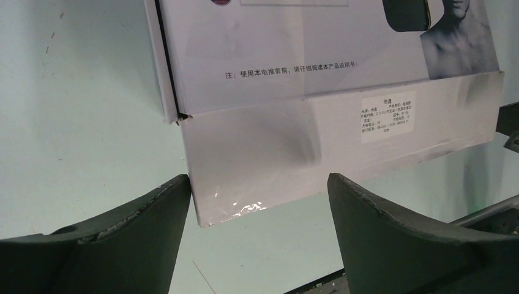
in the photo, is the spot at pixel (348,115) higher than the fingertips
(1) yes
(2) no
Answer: 1
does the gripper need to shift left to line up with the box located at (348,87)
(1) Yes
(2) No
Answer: 2
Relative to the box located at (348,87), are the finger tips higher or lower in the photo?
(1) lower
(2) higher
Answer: 1
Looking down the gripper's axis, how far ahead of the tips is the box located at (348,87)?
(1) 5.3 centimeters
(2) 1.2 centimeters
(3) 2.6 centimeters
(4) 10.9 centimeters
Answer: 1
